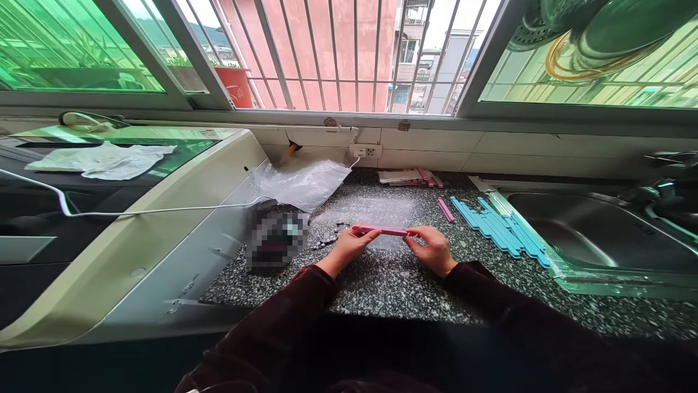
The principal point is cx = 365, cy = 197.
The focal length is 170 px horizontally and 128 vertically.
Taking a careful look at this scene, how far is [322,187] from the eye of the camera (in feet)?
1.674

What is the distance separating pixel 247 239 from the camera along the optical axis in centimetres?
44.0

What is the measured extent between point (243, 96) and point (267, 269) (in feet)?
3.848

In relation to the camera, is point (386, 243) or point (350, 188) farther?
point (350, 188)

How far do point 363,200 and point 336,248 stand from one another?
24.7 cm

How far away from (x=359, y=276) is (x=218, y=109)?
821 millimetres

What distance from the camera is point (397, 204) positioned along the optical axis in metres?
0.523

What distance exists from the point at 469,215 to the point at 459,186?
186mm

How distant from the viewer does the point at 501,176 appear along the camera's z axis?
67.6 cm

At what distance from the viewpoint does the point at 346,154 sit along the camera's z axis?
2.076 feet

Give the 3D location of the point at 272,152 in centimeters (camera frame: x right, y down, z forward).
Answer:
(-34.3, -21.8, 63.4)

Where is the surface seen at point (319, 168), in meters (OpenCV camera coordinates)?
(-0.144, -0.119, 0.544)

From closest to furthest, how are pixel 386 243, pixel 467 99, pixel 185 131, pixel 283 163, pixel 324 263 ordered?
pixel 324 263
pixel 386 243
pixel 185 131
pixel 467 99
pixel 283 163

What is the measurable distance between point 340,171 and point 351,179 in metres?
0.096

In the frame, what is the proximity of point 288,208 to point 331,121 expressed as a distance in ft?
1.288

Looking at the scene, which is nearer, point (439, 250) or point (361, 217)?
point (439, 250)

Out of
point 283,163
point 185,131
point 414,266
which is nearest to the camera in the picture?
point 414,266

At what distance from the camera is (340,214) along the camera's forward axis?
1.587ft

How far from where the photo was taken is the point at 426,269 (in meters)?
0.353

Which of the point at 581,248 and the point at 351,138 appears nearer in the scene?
the point at 351,138

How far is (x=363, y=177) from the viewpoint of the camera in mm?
643

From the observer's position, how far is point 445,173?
0.682m

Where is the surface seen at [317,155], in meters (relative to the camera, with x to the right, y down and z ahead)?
(-0.182, -0.210, 0.656)
